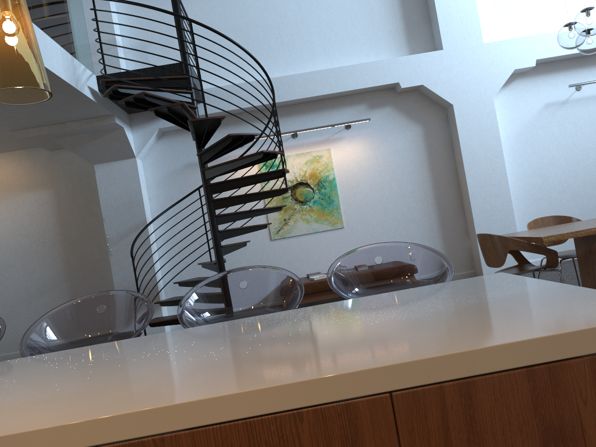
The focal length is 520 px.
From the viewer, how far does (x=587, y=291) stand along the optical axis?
51.9 inches

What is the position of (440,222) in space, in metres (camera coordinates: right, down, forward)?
(2.14, -0.01, 7.72)

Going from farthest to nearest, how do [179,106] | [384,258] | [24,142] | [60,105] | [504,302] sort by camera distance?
[24,142] > [60,105] > [179,106] > [384,258] > [504,302]

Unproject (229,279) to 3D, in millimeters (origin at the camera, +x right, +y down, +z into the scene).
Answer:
(-311, 253, 2345)

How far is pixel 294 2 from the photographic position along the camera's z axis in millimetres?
7711

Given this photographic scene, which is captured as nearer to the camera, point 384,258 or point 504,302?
point 504,302

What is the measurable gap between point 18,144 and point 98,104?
6.54 ft

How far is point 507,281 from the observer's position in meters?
1.66

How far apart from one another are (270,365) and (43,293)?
24.3 ft

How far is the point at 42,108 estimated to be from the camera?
5.84 m

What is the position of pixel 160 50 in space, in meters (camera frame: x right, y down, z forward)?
(-2.03, -2.56, 7.64)

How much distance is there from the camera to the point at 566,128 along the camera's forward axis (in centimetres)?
780

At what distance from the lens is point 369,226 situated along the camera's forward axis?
7.69 m

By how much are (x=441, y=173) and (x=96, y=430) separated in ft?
24.0

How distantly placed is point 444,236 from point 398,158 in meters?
1.36

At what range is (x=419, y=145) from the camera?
25.4 feet

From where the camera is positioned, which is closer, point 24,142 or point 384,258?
point 384,258

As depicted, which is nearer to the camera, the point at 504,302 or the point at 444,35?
the point at 504,302

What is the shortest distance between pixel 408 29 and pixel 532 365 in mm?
7576

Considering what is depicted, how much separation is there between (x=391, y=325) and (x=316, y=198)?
6.38m

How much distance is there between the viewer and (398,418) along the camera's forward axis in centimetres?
98

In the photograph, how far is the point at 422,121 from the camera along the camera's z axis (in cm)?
774

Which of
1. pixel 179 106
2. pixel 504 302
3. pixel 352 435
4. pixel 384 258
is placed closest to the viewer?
pixel 352 435
